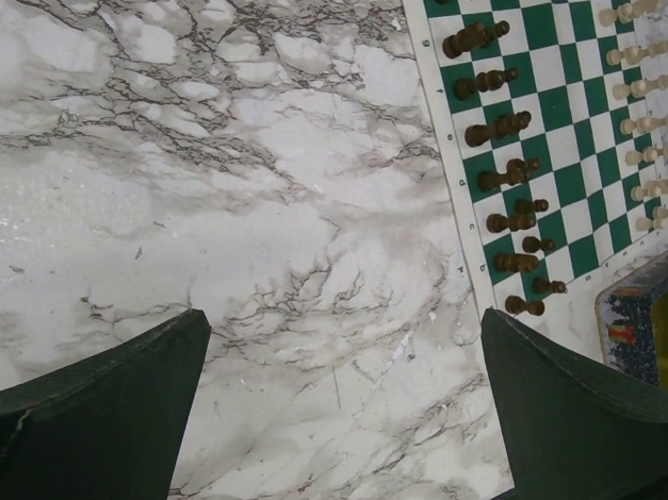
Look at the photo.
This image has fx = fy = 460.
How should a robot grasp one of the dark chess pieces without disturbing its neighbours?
Gently, from above, by its upper part
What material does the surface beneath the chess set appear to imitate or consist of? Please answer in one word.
Marble
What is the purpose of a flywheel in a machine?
A flywheel stores rotational energy and helps to keep the speed of a machine steady.
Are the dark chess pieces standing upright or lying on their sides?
Standing upright
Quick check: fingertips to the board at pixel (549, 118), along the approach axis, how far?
295 mm.
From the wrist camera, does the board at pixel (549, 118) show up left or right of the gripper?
Right.
